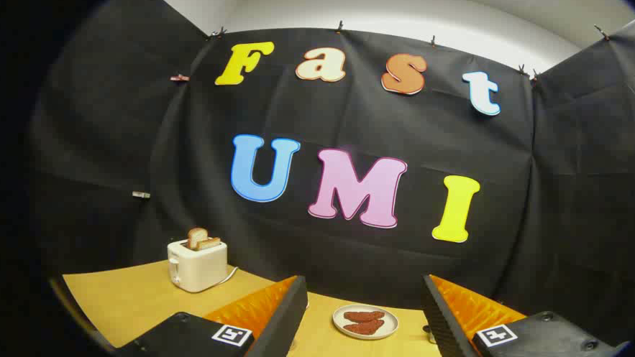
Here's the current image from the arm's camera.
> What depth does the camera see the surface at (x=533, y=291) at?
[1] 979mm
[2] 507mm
[2] 507mm
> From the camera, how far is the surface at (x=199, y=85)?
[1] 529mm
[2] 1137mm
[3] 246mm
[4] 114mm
[2] 1137mm
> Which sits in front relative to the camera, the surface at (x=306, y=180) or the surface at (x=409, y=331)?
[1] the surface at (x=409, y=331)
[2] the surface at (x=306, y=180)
[1] the surface at (x=409, y=331)
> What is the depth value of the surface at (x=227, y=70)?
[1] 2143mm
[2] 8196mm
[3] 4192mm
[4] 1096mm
[4] 1096mm
